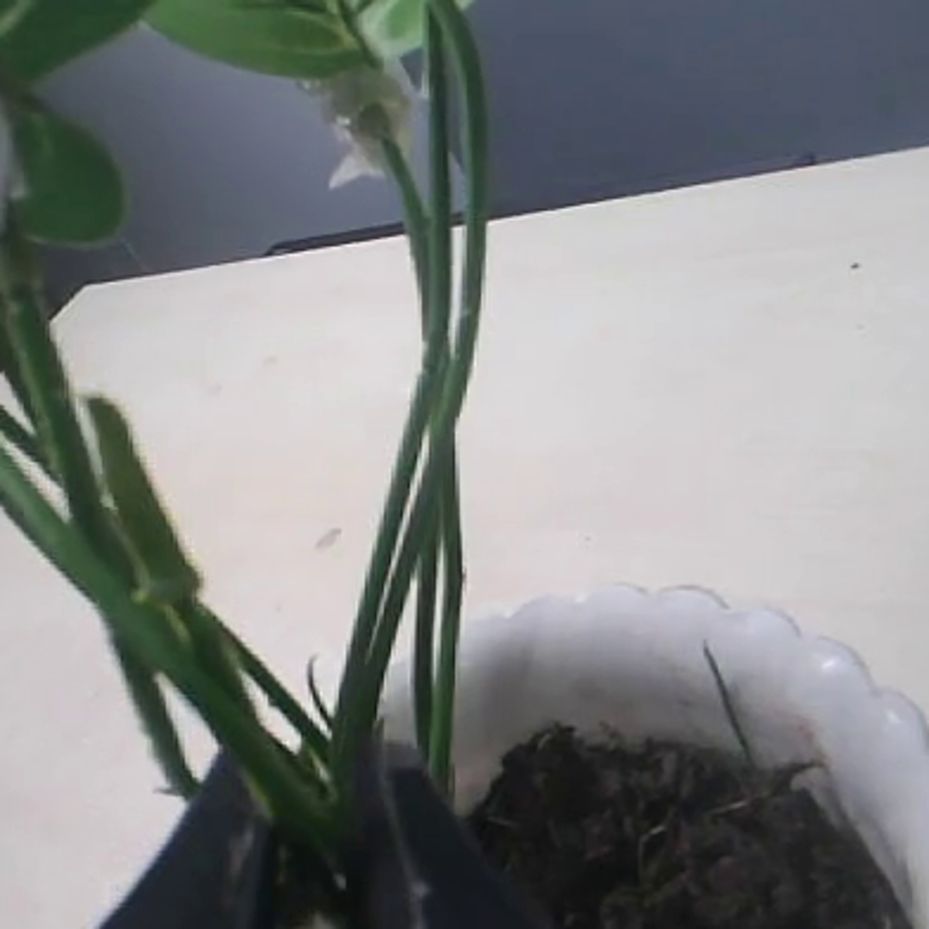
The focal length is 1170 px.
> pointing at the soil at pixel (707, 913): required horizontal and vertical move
right 57 mm, then down 43 mm
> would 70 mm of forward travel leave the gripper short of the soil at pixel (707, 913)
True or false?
false
